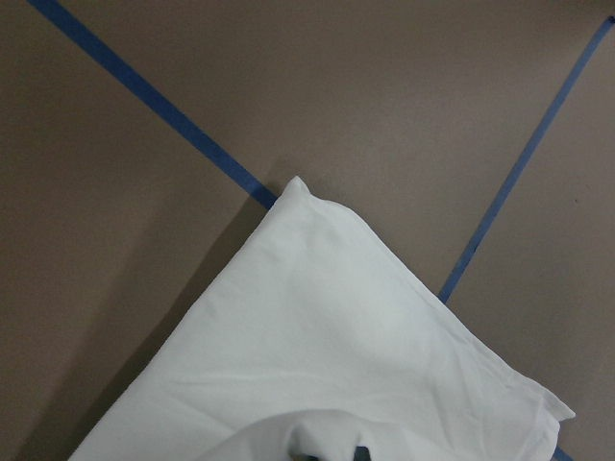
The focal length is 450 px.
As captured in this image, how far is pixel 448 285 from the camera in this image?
334 millimetres

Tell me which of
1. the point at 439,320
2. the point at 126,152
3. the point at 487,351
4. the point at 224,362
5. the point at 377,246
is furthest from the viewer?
the point at 487,351

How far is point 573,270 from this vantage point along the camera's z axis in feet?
1.286

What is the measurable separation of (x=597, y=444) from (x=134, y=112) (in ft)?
1.578

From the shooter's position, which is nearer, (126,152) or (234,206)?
(126,152)

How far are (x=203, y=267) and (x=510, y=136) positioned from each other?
262mm

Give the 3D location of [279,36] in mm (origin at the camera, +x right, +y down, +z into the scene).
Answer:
(-18, -121, 275)

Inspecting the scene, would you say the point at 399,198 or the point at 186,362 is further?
the point at 399,198

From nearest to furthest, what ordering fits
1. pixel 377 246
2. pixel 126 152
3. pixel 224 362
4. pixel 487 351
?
pixel 126 152 → pixel 224 362 → pixel 377 246 → pixel 487 351

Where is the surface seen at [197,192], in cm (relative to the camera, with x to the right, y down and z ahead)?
(-6.3, -2.3, 25.5)

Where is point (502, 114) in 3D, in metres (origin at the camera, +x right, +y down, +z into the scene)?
(0.153, -0.094, 0.353)

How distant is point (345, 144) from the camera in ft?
0.966

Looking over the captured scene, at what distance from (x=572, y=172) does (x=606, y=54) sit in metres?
0.120

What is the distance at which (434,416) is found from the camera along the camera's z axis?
329mm

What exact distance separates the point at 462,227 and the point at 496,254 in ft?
0.136

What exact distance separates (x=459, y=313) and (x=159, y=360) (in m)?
0.218

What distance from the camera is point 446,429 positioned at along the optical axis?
0.333m

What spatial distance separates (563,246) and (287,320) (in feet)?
0.859

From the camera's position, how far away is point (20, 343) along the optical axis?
22.1cm

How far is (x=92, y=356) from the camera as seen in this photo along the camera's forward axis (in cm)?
23.5

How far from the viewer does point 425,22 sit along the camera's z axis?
32.0 cm

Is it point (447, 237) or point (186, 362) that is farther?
point (447, 237)

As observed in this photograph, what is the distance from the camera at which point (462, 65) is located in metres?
0.335
